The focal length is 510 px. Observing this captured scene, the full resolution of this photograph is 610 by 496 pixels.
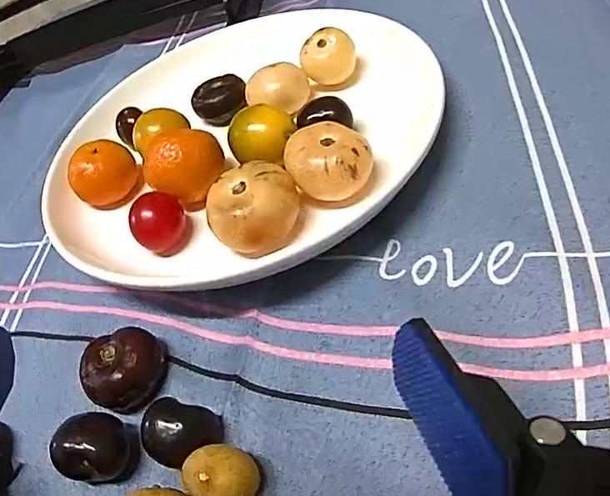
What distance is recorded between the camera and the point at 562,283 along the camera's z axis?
0.192m

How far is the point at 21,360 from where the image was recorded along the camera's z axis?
249mm

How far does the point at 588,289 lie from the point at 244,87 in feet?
0.820

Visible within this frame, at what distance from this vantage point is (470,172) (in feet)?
0.810

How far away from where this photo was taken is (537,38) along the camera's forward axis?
0.947 feet

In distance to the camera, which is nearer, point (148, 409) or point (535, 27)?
point (148, 409)

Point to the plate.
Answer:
(406, 134)

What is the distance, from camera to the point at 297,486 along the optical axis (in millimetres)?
176

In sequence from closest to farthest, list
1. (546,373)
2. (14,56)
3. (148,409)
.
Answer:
(546,373) < (148,409) < (14,56)

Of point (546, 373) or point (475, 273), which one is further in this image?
point (475, 273)

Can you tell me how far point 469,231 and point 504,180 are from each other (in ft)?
0.112

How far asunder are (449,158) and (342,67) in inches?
3.99

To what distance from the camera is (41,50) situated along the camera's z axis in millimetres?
493

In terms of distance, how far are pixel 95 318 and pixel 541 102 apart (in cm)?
27.2

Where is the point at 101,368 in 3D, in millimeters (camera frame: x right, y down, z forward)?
(-89, 56, 213)

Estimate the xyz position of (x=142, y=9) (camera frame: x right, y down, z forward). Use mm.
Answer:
(-157, -239, 455)

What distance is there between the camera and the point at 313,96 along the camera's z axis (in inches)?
12.90

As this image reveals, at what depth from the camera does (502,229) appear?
0.723ft
